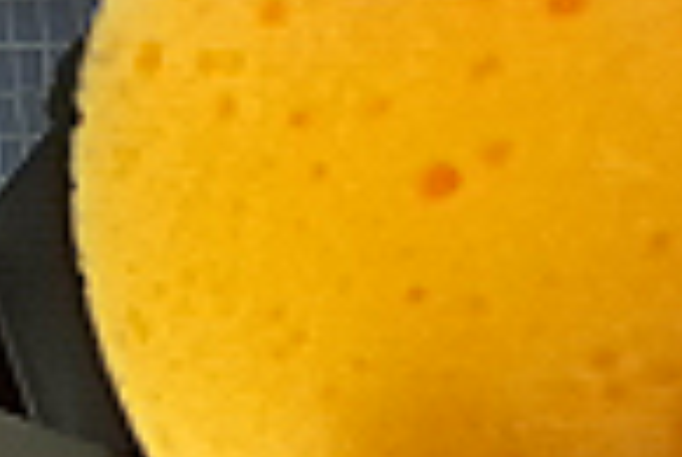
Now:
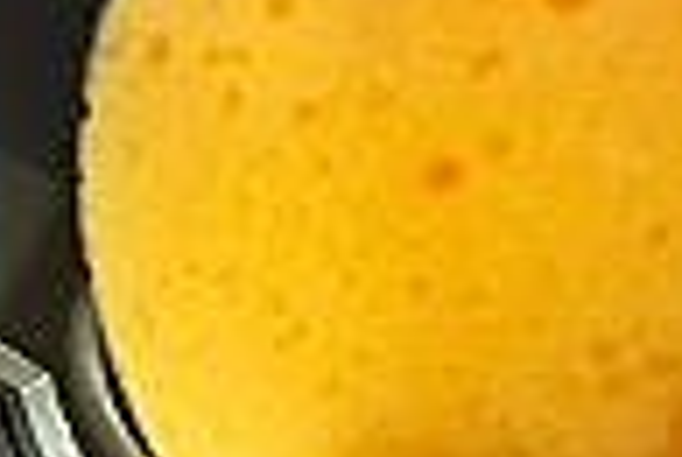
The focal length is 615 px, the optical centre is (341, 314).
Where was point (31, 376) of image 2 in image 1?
out of view
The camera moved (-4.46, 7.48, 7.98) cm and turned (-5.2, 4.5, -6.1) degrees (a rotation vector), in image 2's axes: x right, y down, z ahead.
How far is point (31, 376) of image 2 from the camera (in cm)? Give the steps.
Same point in image 1: out of view, so can't triangulate
Depth ≈ 19.7 cm
